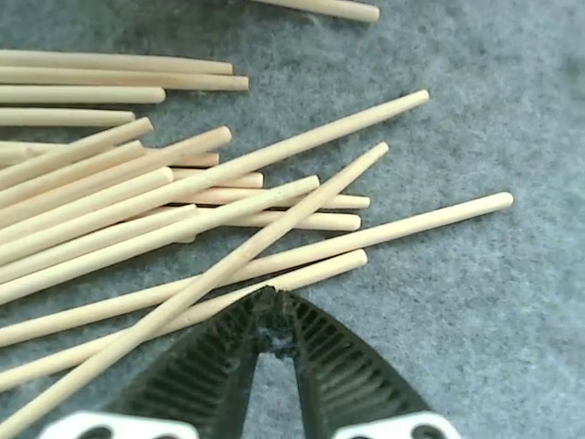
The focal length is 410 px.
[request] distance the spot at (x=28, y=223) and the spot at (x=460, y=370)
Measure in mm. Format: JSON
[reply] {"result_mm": 146}
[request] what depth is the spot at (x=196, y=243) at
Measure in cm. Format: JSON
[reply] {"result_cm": 13.9}
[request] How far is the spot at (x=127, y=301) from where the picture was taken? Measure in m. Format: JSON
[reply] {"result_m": 0.129}
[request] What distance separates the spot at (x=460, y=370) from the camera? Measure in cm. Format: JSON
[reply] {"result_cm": 14.1}
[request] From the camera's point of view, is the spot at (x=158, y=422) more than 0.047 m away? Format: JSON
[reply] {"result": true}
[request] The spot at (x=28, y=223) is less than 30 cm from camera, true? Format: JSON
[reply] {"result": true}
